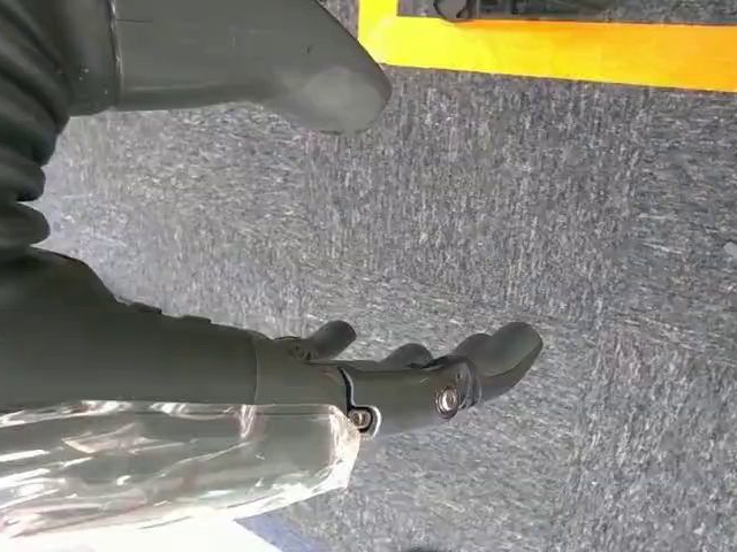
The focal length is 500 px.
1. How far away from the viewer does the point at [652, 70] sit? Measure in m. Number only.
0.514
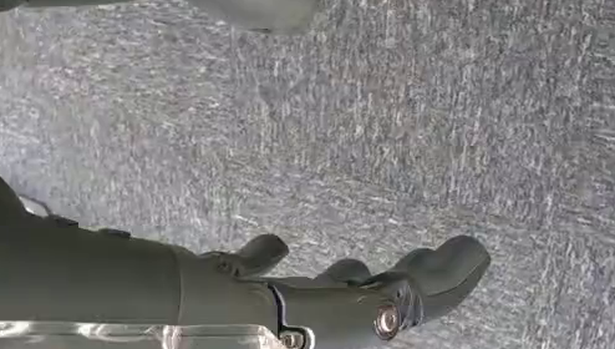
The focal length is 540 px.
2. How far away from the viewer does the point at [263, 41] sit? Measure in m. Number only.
0.784
